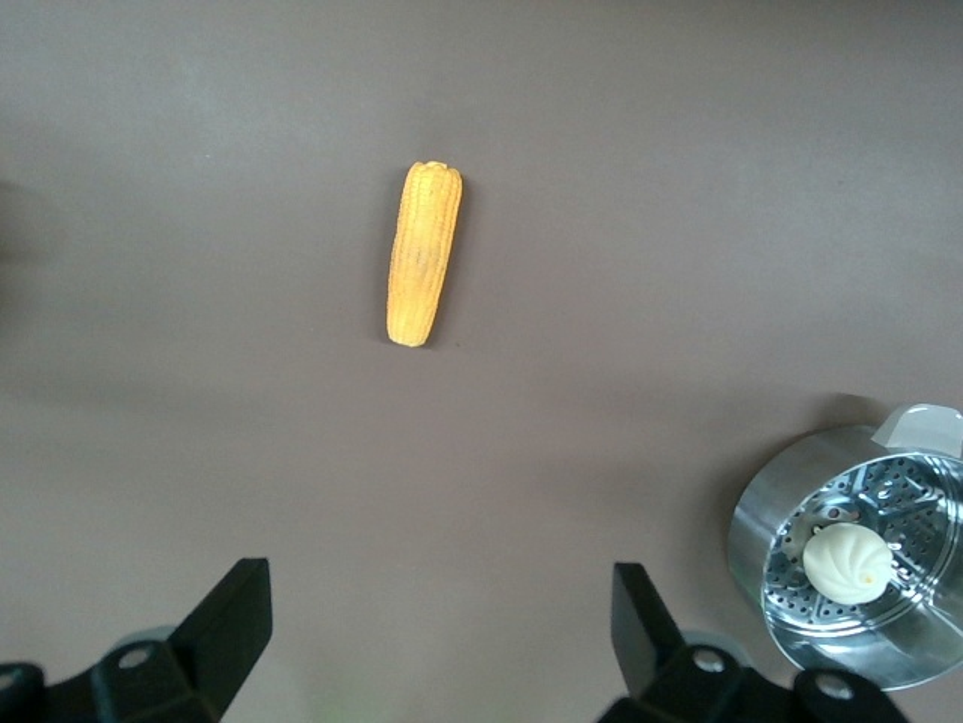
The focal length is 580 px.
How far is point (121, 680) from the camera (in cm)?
9.9
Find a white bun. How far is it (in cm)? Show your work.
Location: (852, 561)
Edge pixels: (819, 593), (877, 535)
Apparent span = sqrt((877 - 819)**2 + (593 - 535)**2) = 82 px
Actual span ~ 7.7 cm
Distance from the camera = focal length * actual span / apparent span = 580 * 7.7 / 82 = 54.5 cm
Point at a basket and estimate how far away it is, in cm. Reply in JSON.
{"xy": [783, 595], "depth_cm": 59.2}
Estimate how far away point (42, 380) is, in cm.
55.1
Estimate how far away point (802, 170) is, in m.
0.509
